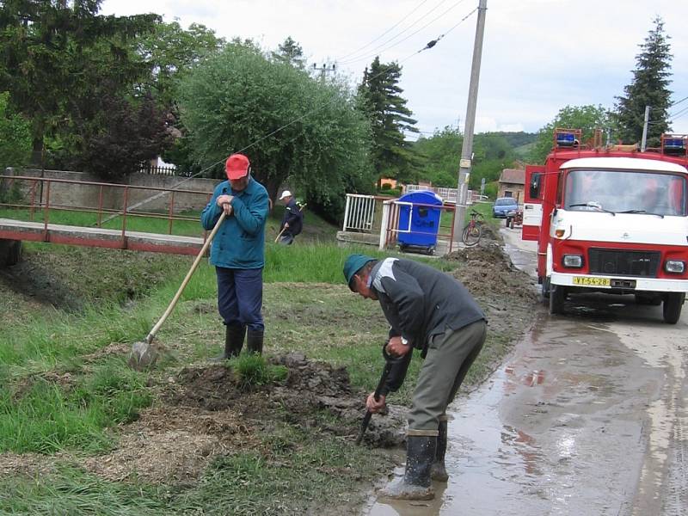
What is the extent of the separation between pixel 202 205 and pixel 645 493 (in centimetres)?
2930

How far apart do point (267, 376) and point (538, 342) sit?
4.94m

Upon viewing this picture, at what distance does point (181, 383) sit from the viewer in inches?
258

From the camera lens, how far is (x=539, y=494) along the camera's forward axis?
530 cm

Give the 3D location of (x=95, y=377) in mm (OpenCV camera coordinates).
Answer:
(-1892, 915, 6426)

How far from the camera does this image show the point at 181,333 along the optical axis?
8.93 meters

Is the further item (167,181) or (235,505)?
(167,181)

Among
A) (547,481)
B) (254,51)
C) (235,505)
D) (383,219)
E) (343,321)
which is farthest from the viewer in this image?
(254,51)

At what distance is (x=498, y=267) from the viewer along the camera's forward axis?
1695 centimetres

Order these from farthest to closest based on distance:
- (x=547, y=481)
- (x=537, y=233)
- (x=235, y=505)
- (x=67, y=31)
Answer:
(x=67, y=31) → (x=537, y=233) → (x=547, y=481) → (x=235, y=505)

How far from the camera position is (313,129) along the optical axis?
33656 millimetres

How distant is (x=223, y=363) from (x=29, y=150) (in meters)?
22.2

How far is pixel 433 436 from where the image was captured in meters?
5.09

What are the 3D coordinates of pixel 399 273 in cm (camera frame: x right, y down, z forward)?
(33, 9, 500)

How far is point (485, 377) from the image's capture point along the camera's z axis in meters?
8.43

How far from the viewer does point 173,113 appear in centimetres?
4156

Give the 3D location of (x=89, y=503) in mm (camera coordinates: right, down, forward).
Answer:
(-1301, 1252, 4297)

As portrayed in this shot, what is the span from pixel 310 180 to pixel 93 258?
1318 cm

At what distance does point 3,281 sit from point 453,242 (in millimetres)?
11038

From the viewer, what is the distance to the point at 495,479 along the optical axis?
5.57 meters

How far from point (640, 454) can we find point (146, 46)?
159 feet

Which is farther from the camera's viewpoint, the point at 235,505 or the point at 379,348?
the point at 379,348

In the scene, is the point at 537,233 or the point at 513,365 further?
the point at 537,233
